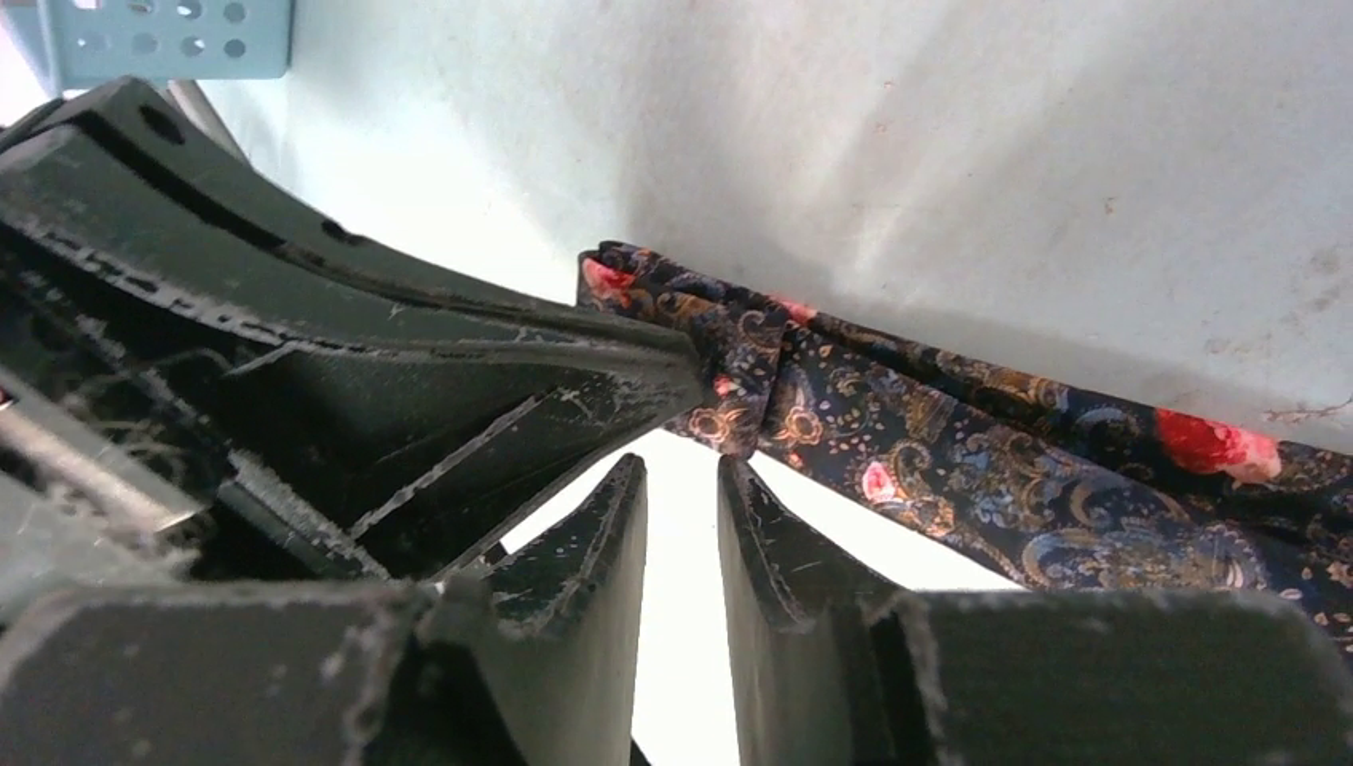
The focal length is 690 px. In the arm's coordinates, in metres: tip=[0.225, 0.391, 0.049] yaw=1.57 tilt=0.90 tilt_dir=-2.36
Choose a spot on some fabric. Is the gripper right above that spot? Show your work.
Fabric: pixel (1092, 490)
Going straight down, the gripper lands at: (752, 432)
Error right in the image ≈ 0.073 m
Error up in the image ≈ 0.005 m (measured in the arm's xy plane; from this camera angle, the point appears below the landing spot)
Image right, in the arm's axes = (cos(yaw), sin(yaw)) = (cos(1.57), sin(1.57)) = (0.001, 1.000)
Image up, in the arm's axes = (-sin(yaw), cos(yaw)) = (-1.000, 0.001)
Move = error right · image right + error up · image up = 0.073 · (0.001, 1.000) + 0.005 · (-1.000, 0.001) = (-0.005, 0.073) m
Target = tip + move = (0.225, 0.391) + (-0.005, 0.073) = (0.220, 0.464) m
Distance to move = √((-0.005)² + 0.073²) = 0.073 m
Lined up (within 0.02 m)? 0.073 ≥ 0.02, so no
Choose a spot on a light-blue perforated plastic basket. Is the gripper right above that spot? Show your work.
Light-blue perforated plastic basket: pixel (91, 40)
Going straight down, the gripper lands at: (752, 432)
Error right in the image ≈ -0.245 m
Error up in the image ≈ 0.111 m
Image right, in the arm's axes = (cos(yaw), sin(yaw)) = (cos(1.57), sin(1.57)) = (0.001, 1.000)
Image up, in the arm's axes = (-sin(yaw), cos(yaw)) = (-1.000, 0.001)
Move = error right · image right + error up · image up = -0.245 · (0.001, 1.000) + 0.111 · (-1.000, 0.001) = (-0.111, -0.245) m
Target = tip + move = (0.225, 0.391) + (-0.111, -0.245) = (0.114, 0.146) m
Distance to move = √((-0.111)² + (-0.245)²) = 0.269 m
Lined up (within 0.02 m)? 0.269 ≥ 0.02, so no
